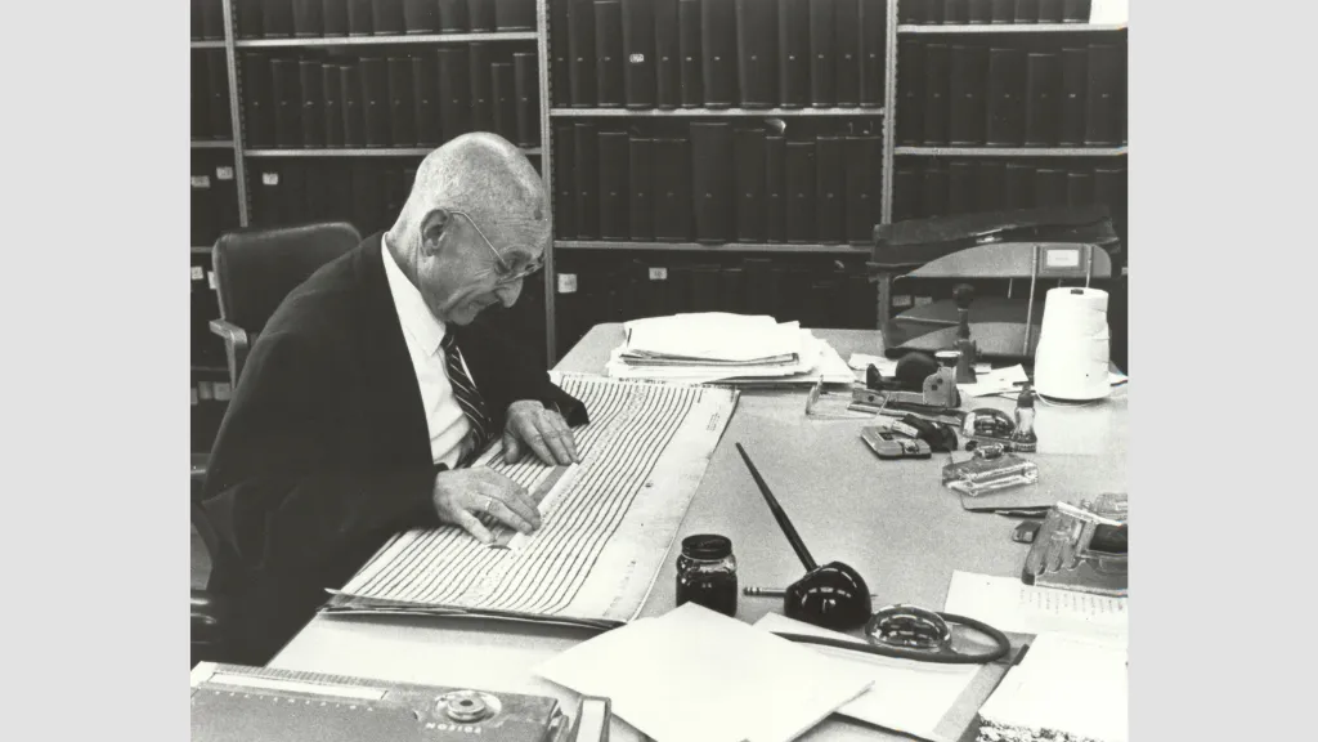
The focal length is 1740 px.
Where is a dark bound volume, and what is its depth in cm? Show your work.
Position in the image: (712, 180)
Edge pixels: (711, 123), (714, 242)
Apparent span = √((714 - 711)² + (242 - 123)²) = 119 px
Physical span ≈ 28.9 cm
Depth = focal length × physical span / apparent span = 1740 × 28.9 / 119 = 422.6 cm
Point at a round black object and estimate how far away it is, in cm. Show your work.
Position in the image: (829, 598)
Edge pixels: (783, 598), (869, 598)
Apparent span = 869 - 783 = 86 px
Physical span ≈ 8.7 cm
Depth = focal length × physical span / apparent span = 1740 × 8.7 / 86 = 176.0 cm
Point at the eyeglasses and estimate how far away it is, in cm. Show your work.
Position in the image: (502, 264)
Edge pixels: (449, 211), (527, 276)
Apparent span = √((527 - 449)² + (276 - 211)²) = 102 px
Physical span ≈ 13.2 cm
Depth = focal length × physical span / apparent span = 1740 × 13.2 / 102 = 225.2 cm
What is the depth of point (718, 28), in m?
4.093
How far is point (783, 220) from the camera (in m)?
4.249
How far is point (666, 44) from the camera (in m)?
4.146
